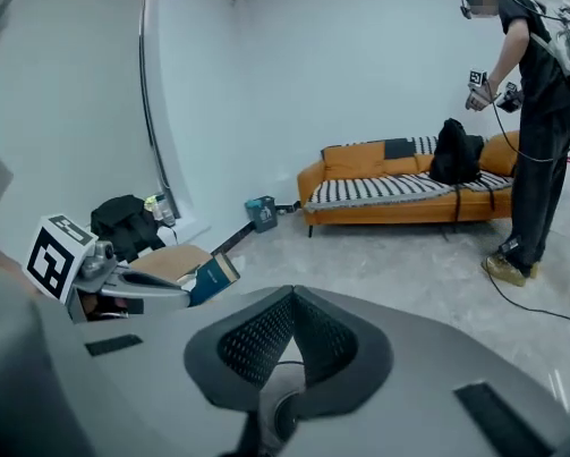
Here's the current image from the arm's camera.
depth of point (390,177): 108.8cm.
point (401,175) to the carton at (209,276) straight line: 138.6cm.
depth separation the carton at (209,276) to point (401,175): 87.8cm.
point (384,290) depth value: 75.6cm.
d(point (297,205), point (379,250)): 110.3cm.
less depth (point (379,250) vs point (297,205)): Point (379,250).
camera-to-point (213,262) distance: 21.2cm.
